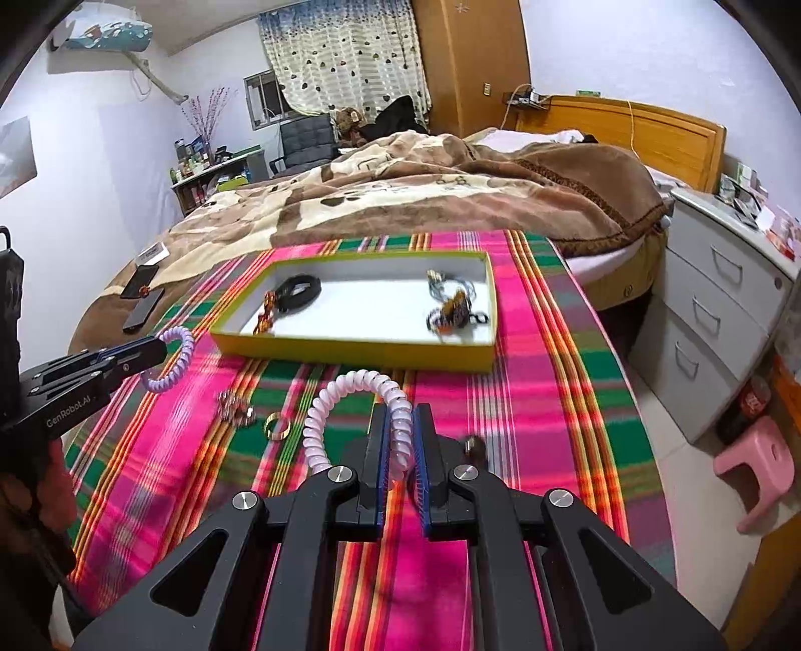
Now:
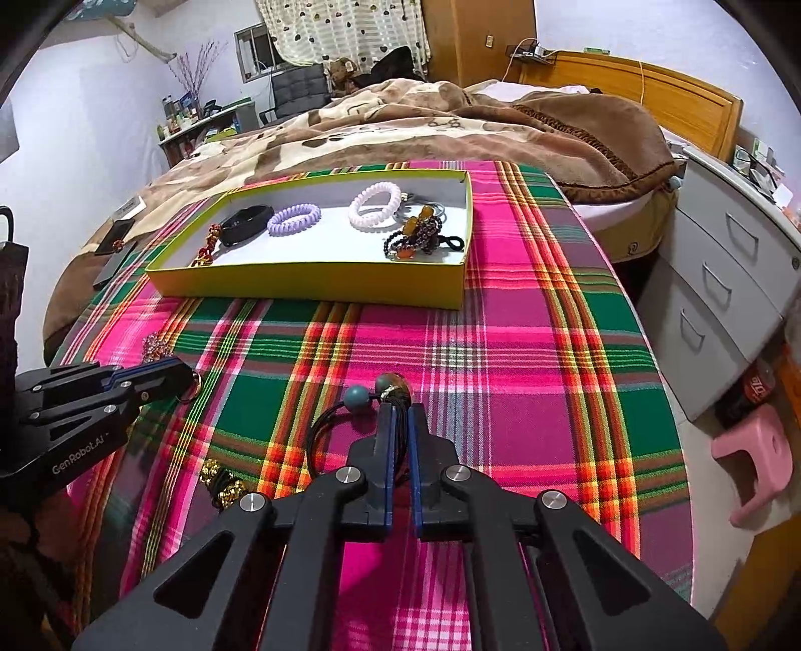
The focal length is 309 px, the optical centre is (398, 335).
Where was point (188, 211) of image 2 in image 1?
[225, 269]
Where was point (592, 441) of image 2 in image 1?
[587, 459]
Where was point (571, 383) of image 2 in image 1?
[571, 420]
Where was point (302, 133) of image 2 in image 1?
[318, 190]
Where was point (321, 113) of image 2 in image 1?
[333, 167]
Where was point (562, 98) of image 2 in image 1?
[558, 151]
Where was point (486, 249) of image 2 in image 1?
[505, 321]
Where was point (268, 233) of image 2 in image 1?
[318, 303]
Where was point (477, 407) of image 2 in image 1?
[507, 441]
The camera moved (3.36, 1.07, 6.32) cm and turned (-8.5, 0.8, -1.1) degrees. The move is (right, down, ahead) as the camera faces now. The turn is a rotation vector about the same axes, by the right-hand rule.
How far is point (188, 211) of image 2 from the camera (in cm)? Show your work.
Match in image 1: (225, 269)
Lens distortion: too large to triangulate
Depth ≈ 39.9 cm
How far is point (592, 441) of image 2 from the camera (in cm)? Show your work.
Match in image 1: (587, 459)
Lens distortion: too large to triangulate
Depth ≈ 11.7 cm
